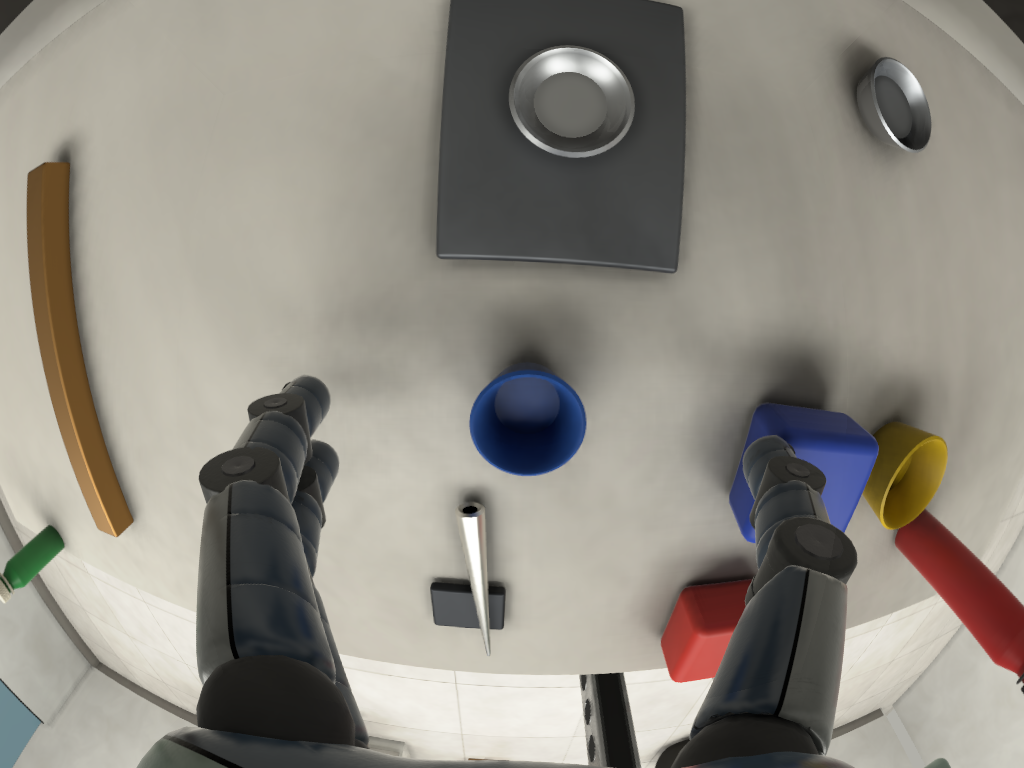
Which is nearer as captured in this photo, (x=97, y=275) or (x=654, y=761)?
(x=97, y=275)

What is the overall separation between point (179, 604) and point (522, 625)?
25.1 cm

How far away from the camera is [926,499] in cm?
14.0

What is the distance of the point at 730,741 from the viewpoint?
35mm

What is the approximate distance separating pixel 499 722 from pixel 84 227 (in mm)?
2334

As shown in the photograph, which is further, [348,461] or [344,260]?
[348,461]

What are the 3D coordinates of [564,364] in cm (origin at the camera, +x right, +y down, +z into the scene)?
(1.9, -0.7, 15.1)

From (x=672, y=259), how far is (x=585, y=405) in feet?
0.200

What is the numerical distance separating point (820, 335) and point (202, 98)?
27.3 centimetres

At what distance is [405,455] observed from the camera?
0.164 m

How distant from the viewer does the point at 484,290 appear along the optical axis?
142 mm

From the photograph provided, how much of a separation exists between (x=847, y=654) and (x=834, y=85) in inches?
113.93

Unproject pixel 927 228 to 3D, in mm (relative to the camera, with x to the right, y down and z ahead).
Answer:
(196, -73, 124)

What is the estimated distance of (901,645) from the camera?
1.646 metres

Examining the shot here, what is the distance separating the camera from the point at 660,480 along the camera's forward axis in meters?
0.166

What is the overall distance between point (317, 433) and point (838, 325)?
22.3cm

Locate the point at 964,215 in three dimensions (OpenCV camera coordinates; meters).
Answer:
(0.234, -0.087, 0.118)

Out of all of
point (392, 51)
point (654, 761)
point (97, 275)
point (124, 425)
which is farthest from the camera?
point (654, 761)

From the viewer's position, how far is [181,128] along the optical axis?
4.64 inches

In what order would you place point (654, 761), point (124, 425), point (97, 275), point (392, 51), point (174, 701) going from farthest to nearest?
1. point (174, 701)
2. point (654, 761)
3. point (124, 425)
4. point (97, 275)
5. point (392, 51)

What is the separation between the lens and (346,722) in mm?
35

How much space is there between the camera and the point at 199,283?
141mm

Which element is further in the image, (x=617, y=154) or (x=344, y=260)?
(x=344, y=260)
